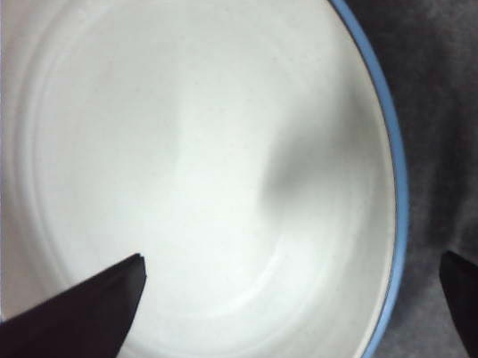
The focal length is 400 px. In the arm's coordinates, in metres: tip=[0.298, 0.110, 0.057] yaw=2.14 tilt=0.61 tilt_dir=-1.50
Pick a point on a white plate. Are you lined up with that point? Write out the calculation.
White plate: pixel (194, 126)
Where the gripper would land, going straight down: (332, 245)
Gap right in the picture ≈ -0.063 m
Gap up in the picture ≈ 0.042 m
Picture right, in the arm's axes = (cos(yaw), sin(yaw)) = (cos(2.14), sin(2.14)) = (-0.539, 0.842)
Picture up, in the arm's axes = (-sin(yaw), cos(yaw)) = (-0.842, -0.539)
Move = gap right × picture right + gap up × picture up = -0.063 × (-0.539, 0.842) + 0.042 × (-0.842, -0.539) = (-0.001, -0.076) m
Target = tip + move = (0.298, 0.110) + (-0.001, -0.076) = (0.297, 0.034) m
Length of the move = √((-0.001)² + (-0.076)²) = 0.076 m
Lined up (within 0.02 m)? 0.076 ≥ 0.02, so no
